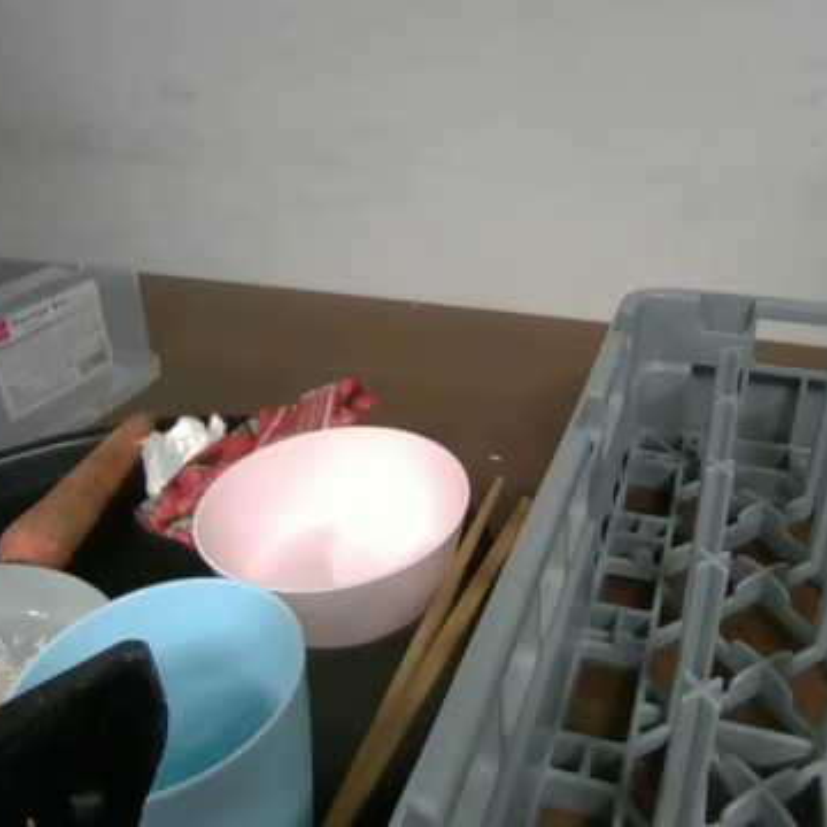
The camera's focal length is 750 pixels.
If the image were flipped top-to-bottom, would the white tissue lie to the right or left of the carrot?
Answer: Right
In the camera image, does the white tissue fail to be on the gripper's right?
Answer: Yes
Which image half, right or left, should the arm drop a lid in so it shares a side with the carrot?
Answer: Left
